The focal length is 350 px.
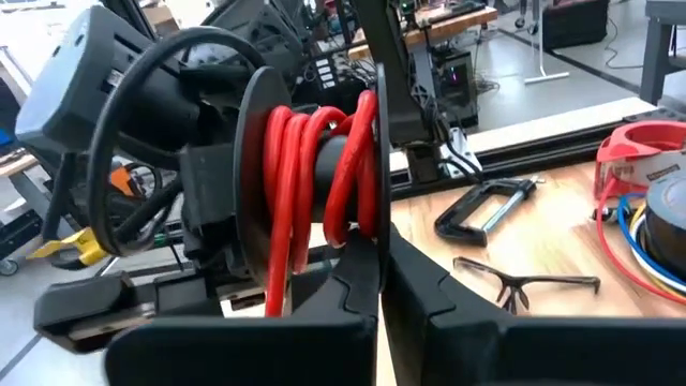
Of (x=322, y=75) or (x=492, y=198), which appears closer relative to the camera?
(x=492, y=198)

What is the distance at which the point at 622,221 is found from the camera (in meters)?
0.383

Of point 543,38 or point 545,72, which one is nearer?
point 545,72

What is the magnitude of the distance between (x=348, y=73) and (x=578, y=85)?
182.2 centimetres

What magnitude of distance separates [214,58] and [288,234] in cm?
14.9

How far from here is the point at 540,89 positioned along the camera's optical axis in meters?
2.736

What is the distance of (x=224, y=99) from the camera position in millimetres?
217

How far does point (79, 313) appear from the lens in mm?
163

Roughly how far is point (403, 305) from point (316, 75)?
2179 millimetres

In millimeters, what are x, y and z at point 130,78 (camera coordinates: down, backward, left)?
(-49, -153, 94)

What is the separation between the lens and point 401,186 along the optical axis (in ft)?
1.971

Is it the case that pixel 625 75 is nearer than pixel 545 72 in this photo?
Yes

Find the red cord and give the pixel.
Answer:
[308,161]

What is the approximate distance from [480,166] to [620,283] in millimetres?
266

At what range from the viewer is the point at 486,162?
23.25 inches

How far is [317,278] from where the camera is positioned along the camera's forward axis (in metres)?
0.184

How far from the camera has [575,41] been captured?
10.735ft

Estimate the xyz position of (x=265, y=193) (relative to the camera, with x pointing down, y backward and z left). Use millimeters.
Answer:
(1, -111, 24)

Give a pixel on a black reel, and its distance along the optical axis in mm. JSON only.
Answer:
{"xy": [249, 183], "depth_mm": 104}

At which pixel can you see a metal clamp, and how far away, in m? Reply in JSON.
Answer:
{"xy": [488, 209], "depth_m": 0.502}
